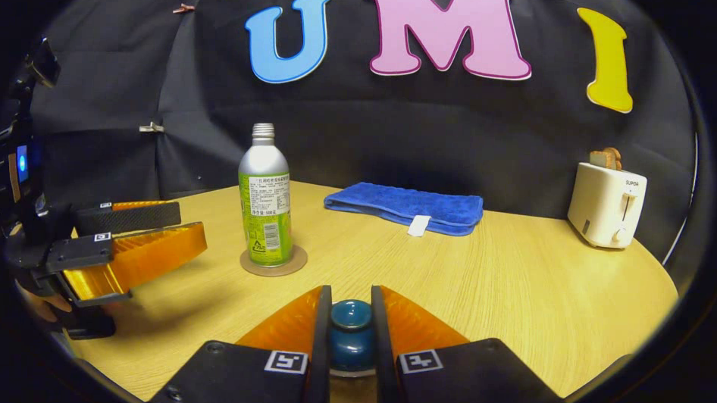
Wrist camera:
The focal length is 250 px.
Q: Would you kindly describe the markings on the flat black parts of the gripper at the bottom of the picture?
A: They carry small black-and-white square markers that look like printed codes.
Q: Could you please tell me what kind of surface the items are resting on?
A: A light wooden tabletop
Q: From the camera, how far is the surface at <433, 239>, in inches? Roughly is fine.
A: 17 in
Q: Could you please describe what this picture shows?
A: A gripper with orange fingers holds a teal object over a table with a green and silver bottle, a folded blue cloth and a small white toaster, in front of a black backdrop with colourful letters, while another gripper is visible on the left.
